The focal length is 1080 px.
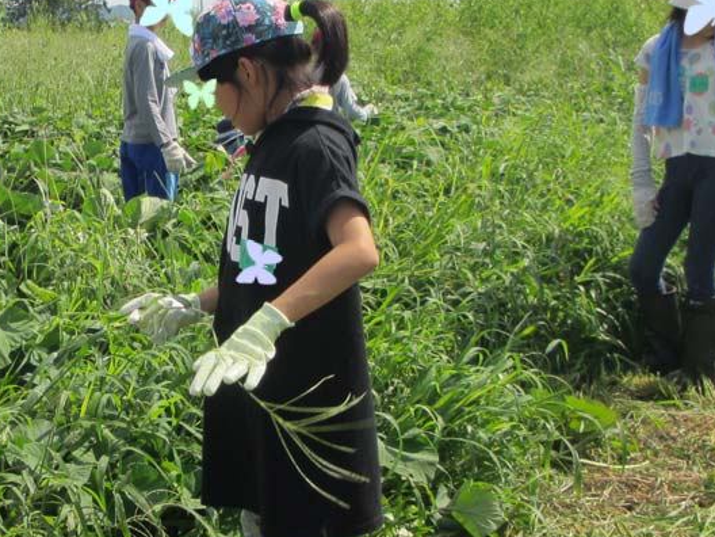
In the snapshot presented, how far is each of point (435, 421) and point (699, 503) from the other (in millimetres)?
850

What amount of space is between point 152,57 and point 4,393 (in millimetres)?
2199

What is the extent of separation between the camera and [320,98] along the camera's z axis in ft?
6.62

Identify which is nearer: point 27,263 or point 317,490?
point 317,490

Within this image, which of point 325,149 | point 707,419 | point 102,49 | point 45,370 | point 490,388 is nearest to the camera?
point 325,149

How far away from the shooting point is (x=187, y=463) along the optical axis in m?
2.72

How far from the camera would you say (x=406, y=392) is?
3.24 meters

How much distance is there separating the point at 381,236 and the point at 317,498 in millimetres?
2322

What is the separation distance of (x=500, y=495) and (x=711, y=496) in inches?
29.2

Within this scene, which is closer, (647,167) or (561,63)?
(647,167)

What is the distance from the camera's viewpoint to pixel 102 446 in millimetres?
2594

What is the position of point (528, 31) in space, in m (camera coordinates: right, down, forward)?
(1.57, -2.21, 10.59)

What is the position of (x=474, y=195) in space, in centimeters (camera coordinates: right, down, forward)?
(50, -32, 489)

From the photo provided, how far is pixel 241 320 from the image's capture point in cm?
207

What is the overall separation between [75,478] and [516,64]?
8145 millimetres

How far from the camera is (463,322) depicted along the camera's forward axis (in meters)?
4.08

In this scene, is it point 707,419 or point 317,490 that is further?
point 707,419

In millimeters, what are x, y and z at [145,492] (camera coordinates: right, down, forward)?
(-506, 538, 2526)

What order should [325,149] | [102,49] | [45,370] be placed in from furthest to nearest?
[102,49], [45,370], [325,149]

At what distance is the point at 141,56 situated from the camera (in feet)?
15.1

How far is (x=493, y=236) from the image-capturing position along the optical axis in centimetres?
447

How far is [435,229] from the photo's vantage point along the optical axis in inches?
173

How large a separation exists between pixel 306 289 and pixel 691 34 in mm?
2714
